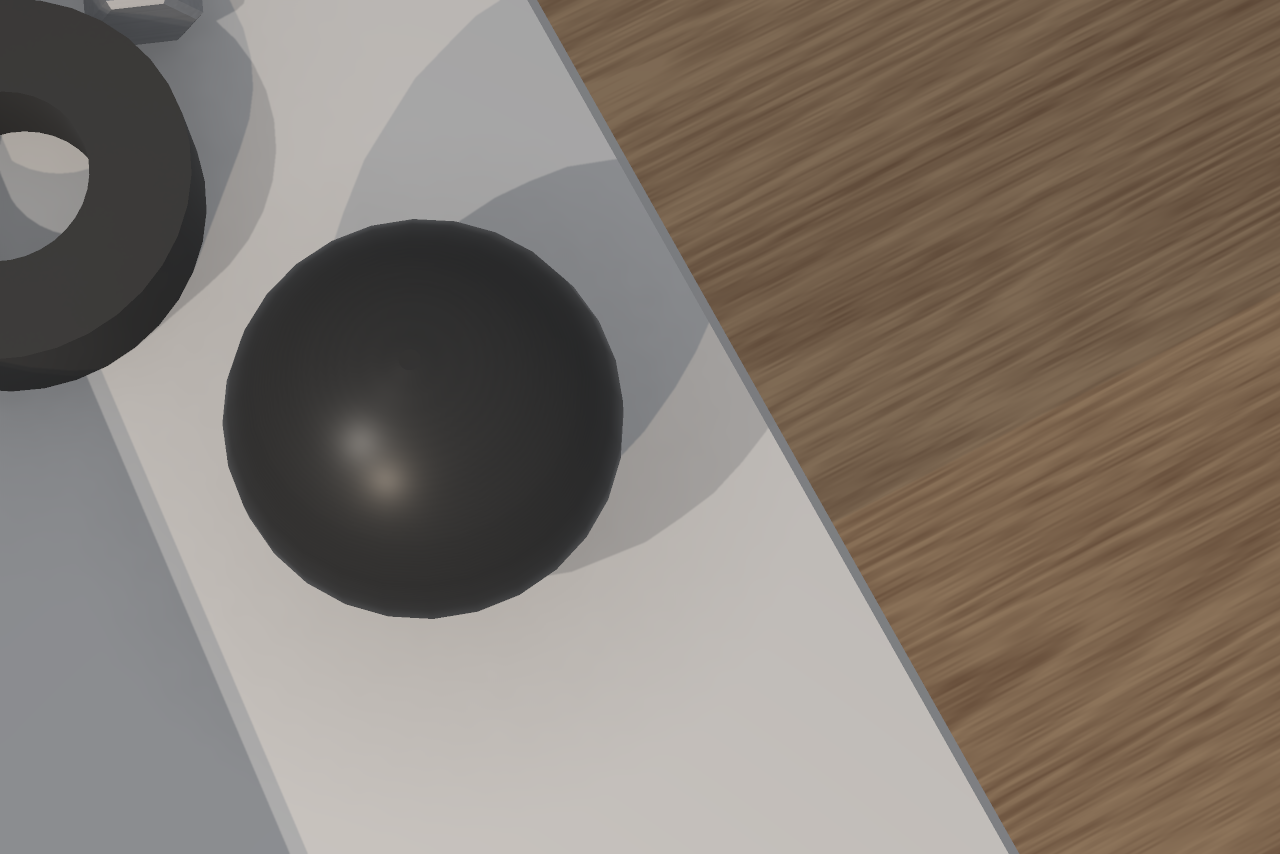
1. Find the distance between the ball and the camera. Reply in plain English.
46.0 centimeters.
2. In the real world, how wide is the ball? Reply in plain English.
Looks like 6.5 centimeters.
